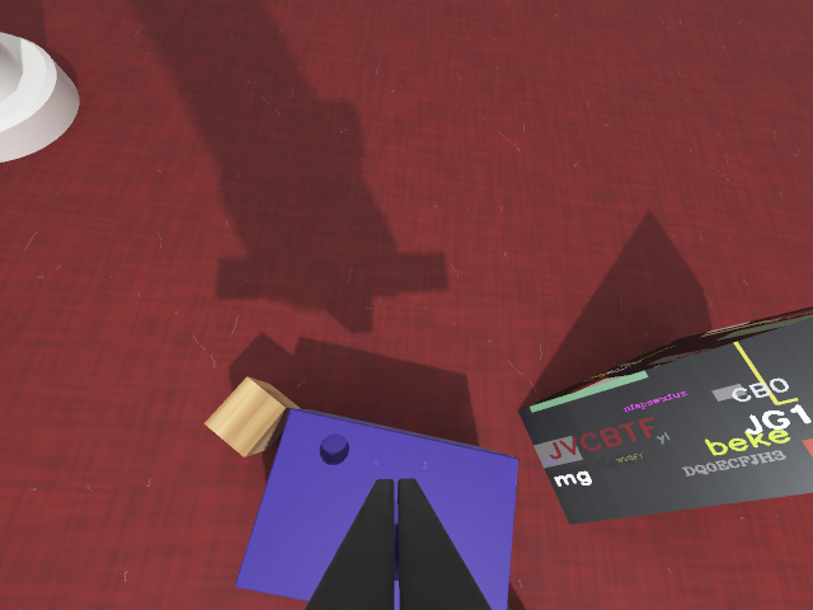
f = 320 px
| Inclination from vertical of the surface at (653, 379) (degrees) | 49 |
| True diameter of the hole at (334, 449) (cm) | 1.1 |
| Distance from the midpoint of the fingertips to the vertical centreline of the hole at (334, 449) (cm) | 2.2 |
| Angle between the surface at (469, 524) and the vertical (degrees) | 90 |
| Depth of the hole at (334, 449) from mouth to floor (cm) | 0.5 |
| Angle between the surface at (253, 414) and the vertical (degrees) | 90 |
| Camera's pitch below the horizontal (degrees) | 70 |
